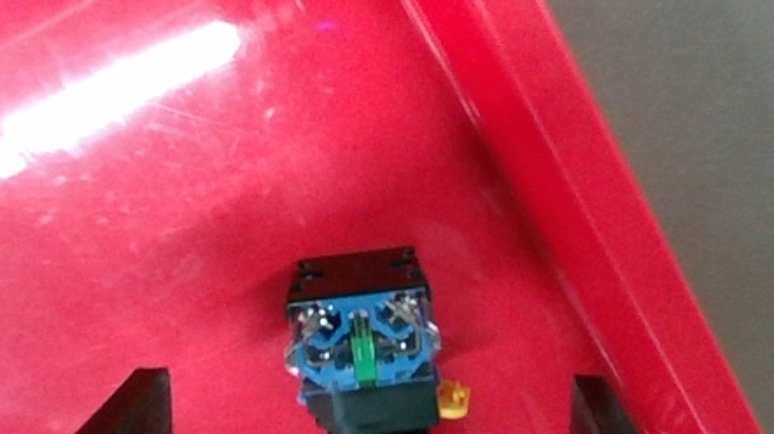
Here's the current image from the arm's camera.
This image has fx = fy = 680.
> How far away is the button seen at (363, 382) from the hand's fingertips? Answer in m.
0.009
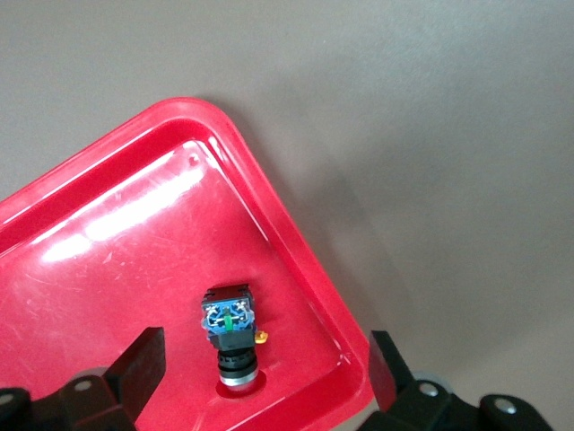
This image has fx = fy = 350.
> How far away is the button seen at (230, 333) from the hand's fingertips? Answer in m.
0.086
